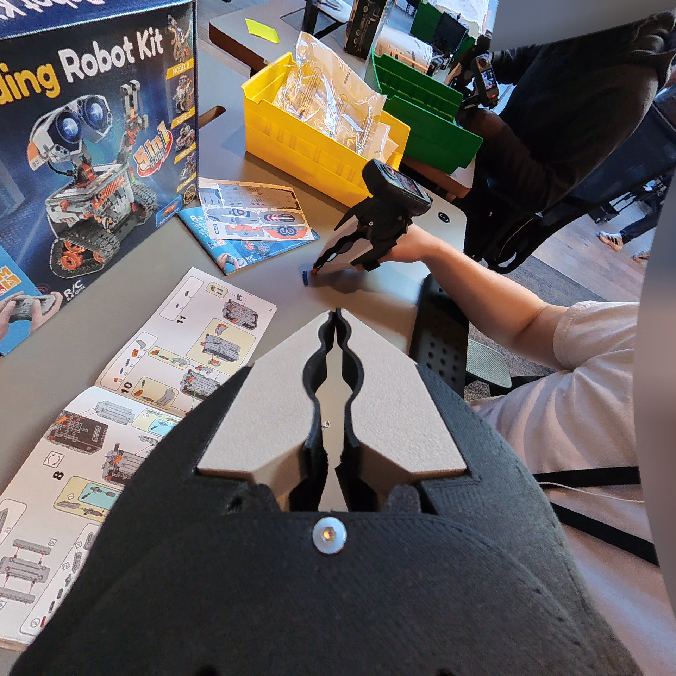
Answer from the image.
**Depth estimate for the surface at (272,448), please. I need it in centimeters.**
6.9 centimeters, roughly.

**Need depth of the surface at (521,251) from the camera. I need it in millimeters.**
I'd say 1248 millimeters.

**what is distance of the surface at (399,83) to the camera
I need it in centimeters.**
Roughly 73.9 centimeters from the viewpoint.

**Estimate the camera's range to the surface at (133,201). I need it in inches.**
I'd say 12.6 inches.

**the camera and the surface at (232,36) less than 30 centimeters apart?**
No.

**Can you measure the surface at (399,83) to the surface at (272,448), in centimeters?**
The distance is about 97.8 centimeters.

